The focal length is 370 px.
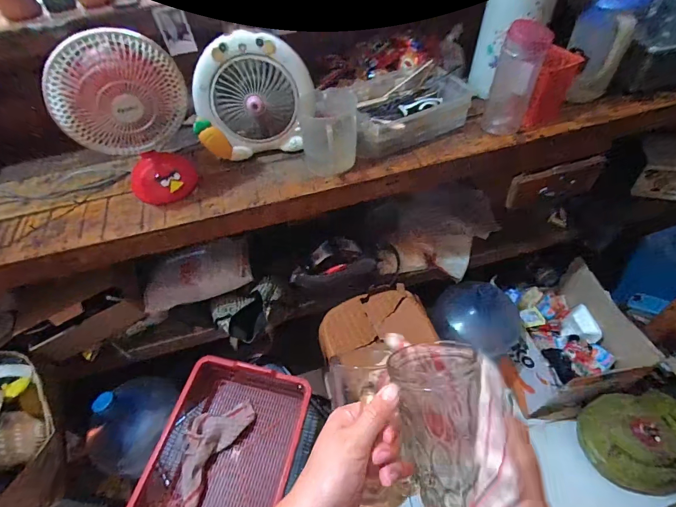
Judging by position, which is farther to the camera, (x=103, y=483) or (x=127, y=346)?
(x=103, y=483)

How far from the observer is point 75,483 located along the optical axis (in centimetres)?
113.2

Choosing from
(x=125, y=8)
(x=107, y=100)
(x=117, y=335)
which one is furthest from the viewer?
(x=117, y=335)

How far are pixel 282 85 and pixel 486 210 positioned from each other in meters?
0.77

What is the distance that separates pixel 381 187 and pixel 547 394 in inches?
33.73

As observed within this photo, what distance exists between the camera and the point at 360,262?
3.508ft

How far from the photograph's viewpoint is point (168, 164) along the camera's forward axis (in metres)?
0.83

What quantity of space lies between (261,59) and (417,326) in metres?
0.75

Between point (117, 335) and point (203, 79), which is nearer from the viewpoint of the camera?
point (203, 79)

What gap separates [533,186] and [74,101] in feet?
3.84

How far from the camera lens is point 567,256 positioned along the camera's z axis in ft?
4.65

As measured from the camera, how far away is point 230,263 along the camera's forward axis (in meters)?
1.02

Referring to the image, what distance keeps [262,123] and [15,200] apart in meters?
0.57

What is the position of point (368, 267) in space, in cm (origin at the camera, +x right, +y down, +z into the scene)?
(8.8, 4.2, 107.8)

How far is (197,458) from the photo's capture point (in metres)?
0.88

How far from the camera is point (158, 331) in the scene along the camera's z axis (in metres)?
1.08

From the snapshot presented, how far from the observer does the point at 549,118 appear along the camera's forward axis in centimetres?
89.2

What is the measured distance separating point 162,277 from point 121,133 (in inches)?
17.25

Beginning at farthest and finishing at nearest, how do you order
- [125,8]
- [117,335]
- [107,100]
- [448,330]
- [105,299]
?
[448,330] > [117,335] > [105,299] > [125,8] > [107,100]

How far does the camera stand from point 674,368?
45.04 inches

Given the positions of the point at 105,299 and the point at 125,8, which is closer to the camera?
the point at 125,8

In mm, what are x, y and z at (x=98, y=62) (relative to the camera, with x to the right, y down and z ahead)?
(-378, -300, 581)

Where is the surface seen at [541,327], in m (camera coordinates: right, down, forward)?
(0.762, 0.278, 1.379)
